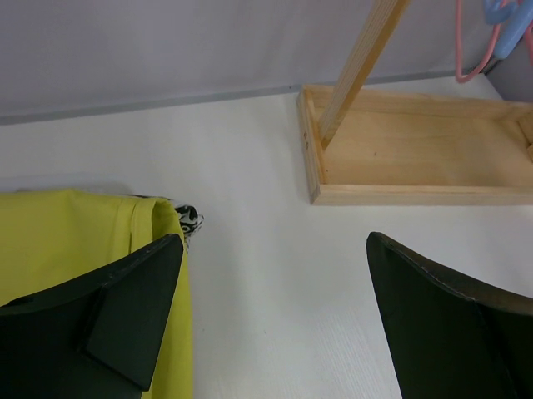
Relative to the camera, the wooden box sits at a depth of 65.6cm.
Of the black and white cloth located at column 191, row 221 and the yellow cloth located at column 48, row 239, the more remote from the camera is the black and white cloth.
